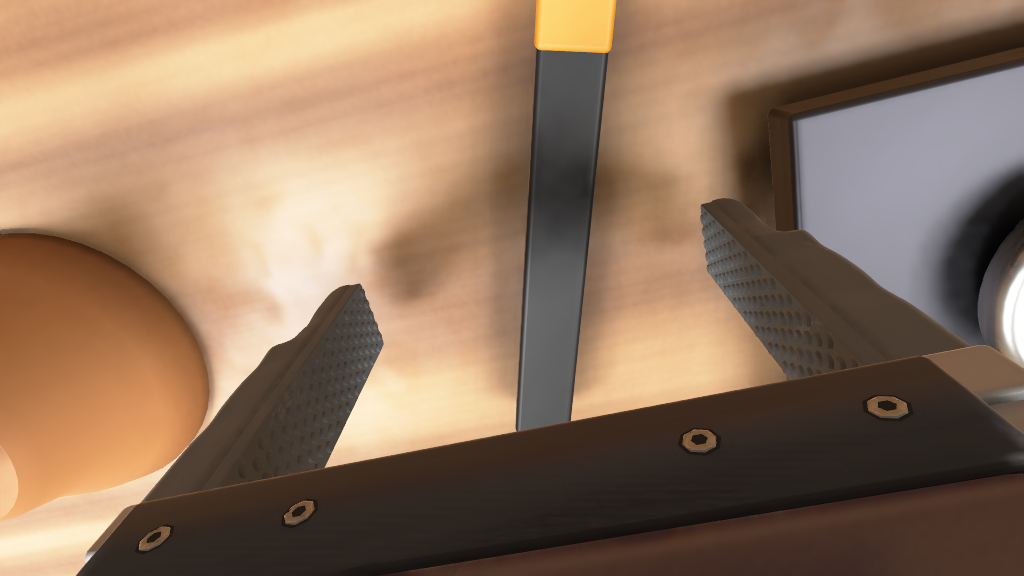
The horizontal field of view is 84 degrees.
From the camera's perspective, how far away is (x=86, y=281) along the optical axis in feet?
0.646

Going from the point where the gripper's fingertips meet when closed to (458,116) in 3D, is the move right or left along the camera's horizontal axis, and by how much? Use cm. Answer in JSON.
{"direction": "left", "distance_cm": 2.4}

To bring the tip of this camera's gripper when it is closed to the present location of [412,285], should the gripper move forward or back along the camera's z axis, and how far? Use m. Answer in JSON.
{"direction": "forward", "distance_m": 0.023}

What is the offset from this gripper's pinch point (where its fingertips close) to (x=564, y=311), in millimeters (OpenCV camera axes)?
(11, 11, 1)

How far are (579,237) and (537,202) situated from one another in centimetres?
1.7

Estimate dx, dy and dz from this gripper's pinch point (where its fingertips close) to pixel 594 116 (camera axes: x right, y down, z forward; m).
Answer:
(0.017, -0.046, -0.024)

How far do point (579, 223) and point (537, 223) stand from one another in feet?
0.042

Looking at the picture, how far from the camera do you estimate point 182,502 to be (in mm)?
81

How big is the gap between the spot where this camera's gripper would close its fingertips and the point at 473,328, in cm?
4.1

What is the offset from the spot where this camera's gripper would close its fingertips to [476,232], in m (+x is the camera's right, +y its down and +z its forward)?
(-0.019, -0.016, 0.014)

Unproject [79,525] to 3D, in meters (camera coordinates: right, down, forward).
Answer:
(-0.200, 0.110, 0.262)

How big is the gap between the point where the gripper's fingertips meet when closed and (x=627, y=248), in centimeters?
3.9

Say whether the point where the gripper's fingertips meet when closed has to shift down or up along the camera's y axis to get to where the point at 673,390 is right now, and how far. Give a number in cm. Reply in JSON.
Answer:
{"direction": "down", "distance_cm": 4.4}

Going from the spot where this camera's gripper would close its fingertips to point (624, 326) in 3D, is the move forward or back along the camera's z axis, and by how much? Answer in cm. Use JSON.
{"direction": "forward", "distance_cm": 2.7}

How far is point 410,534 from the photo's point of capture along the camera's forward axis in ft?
0.211

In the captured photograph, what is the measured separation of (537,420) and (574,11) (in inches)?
5.23

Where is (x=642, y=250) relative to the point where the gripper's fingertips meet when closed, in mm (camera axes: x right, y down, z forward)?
(39, -10, 15)

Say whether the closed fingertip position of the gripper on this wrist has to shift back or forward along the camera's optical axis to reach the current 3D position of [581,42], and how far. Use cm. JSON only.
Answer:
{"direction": "back", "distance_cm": 3.2}

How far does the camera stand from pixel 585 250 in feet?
0.585

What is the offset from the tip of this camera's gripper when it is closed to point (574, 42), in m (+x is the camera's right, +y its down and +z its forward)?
(0.010, -0.063, -0.032)
